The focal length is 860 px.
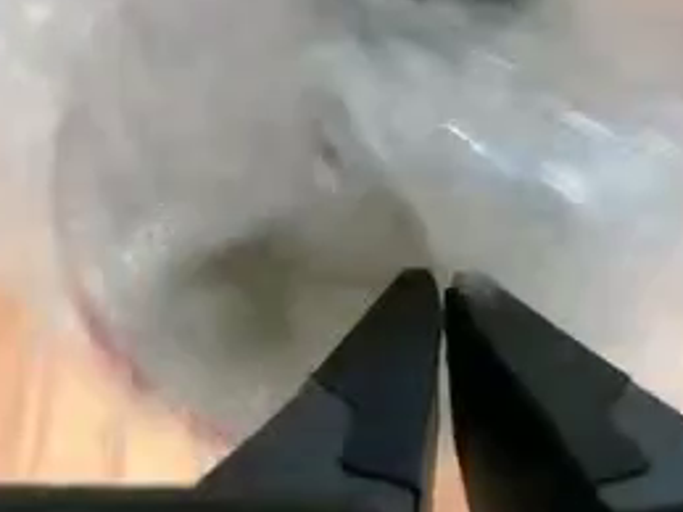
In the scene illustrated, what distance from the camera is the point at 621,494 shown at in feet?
0.190

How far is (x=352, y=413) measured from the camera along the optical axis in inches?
2.73

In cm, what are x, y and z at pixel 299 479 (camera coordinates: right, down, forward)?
(-0.3, 1.5, 6.0)

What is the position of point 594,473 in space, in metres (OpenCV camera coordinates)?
(0.018, 0.015, 0.061)

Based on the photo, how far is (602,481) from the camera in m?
0.060

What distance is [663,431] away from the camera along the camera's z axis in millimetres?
67

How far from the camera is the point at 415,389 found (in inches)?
2.90

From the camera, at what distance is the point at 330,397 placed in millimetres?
72

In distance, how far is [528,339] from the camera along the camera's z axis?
84mm

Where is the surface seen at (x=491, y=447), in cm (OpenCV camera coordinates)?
(1.5, 1.8, 8.4)

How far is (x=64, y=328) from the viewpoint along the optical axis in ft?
0.692

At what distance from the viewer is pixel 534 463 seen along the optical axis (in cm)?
7.1
